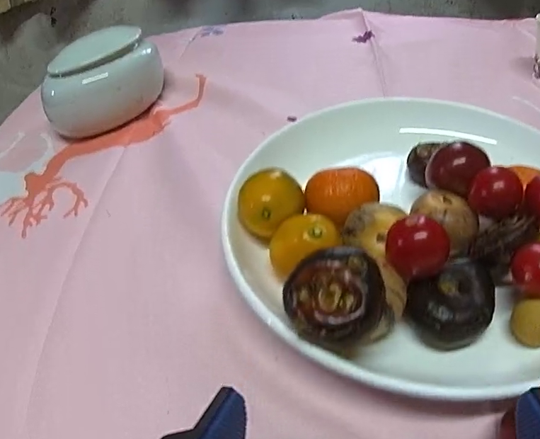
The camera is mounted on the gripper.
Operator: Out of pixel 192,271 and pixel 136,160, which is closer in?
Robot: Pixel 192,271.
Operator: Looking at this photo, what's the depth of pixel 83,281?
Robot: 26.8 cm.
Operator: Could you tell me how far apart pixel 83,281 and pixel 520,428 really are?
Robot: 26.0 cm.
